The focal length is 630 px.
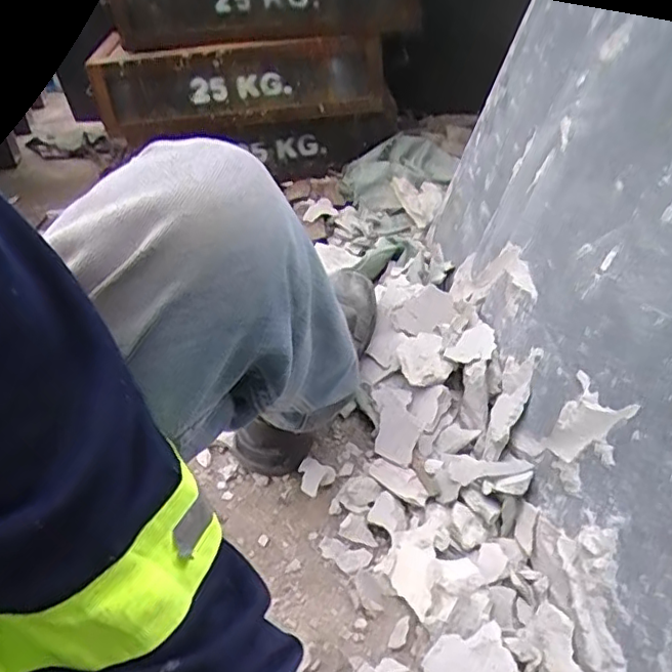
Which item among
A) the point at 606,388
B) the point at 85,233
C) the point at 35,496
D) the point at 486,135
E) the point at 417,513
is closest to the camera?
the point at 35,496

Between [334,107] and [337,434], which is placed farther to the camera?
[334,107]

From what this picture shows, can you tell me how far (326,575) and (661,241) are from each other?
420 mm

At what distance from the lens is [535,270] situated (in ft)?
2.35

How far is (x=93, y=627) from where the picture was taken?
0.794 feet

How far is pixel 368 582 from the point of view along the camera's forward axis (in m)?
0.59

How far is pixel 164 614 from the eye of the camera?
0.26m

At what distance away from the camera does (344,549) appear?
621 mm

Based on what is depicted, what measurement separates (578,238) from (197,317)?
494mm

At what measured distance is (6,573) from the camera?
22.9 centimetres

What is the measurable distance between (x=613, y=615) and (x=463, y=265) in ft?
1.63

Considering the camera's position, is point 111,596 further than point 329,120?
No

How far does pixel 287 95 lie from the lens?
1177mm

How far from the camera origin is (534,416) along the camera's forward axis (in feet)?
2.12

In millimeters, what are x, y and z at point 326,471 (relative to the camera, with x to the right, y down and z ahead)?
(-11, 148, 691)

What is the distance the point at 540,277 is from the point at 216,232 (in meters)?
0.51

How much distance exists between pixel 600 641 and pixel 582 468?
13.7 centimetres

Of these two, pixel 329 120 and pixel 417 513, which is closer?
pixel 417 513

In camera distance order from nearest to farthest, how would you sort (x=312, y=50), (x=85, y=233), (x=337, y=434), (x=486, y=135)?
(x=85, y=233) < (x=337, y=434) < (x=486, y=135) < (x=312, y=50)

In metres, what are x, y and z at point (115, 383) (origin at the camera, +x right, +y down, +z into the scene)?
(-0.085, 0.018, 0.243)

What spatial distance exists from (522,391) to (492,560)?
0.17 metres

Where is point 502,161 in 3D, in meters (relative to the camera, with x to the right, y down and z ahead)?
(0.234, -0.246, 0.892)

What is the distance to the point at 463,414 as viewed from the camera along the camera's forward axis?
72.2 centimetres
